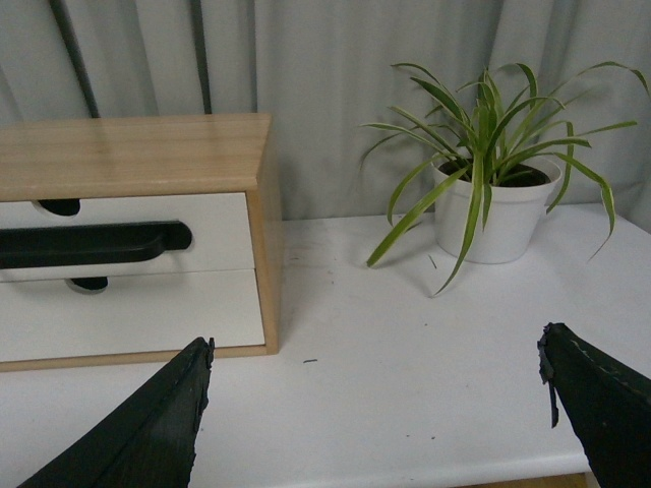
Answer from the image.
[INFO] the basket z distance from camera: Can't see any basket.
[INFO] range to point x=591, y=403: 0.083 m.
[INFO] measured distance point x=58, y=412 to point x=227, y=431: 0.172 m.
